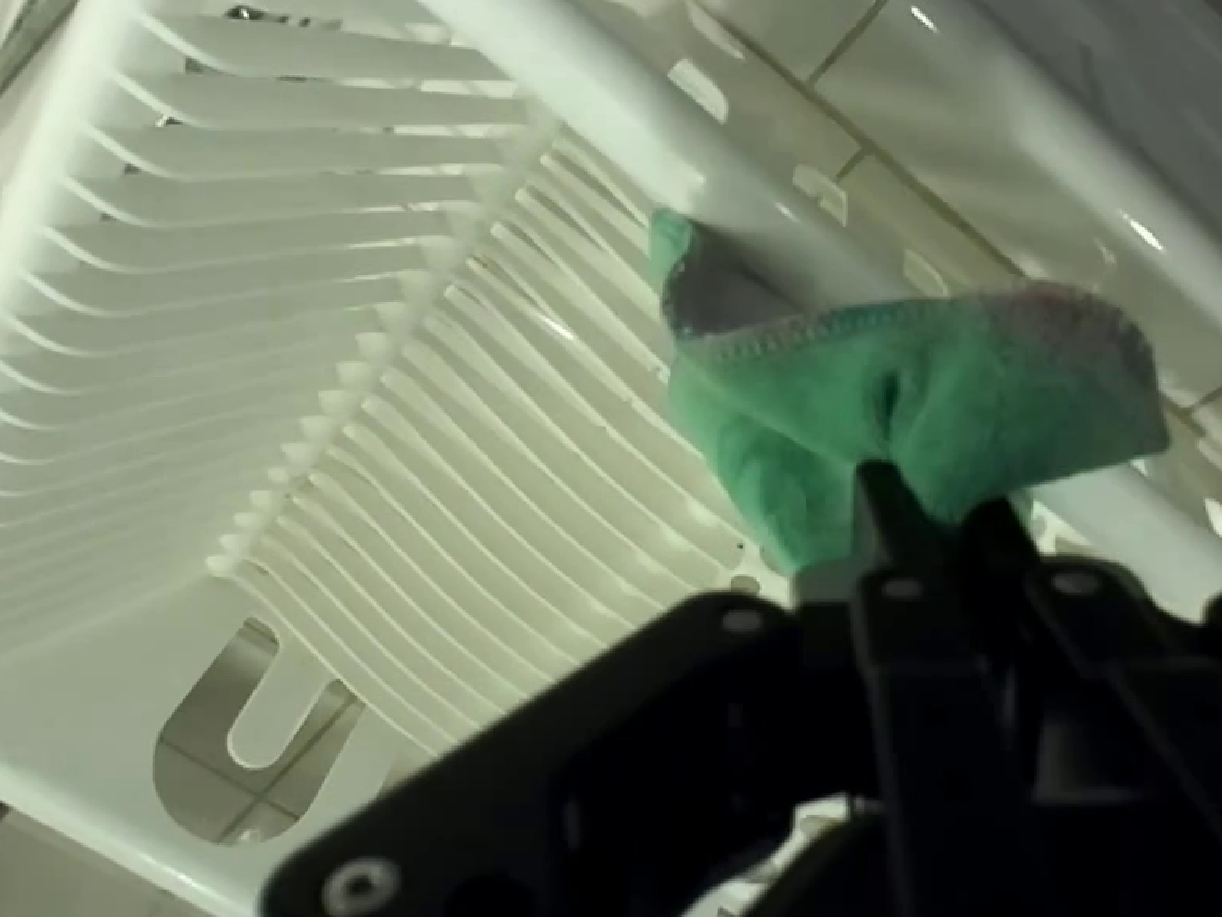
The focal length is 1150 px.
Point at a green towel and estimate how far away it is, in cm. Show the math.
Location: (986, 391)
Endpoints: (669, 381), (1110, 464)
Apparent size = sqrt((1110 - 669)^2 + (464 - 381)^2) = 449 px
Physical size ≈ 6.9 cm
Depth = focal length * physical size / apparent size = 1150 * 6.9 / 449 = 17.7 cm
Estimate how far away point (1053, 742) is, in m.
0.121
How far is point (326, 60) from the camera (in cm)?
24.0
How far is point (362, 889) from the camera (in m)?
0.084
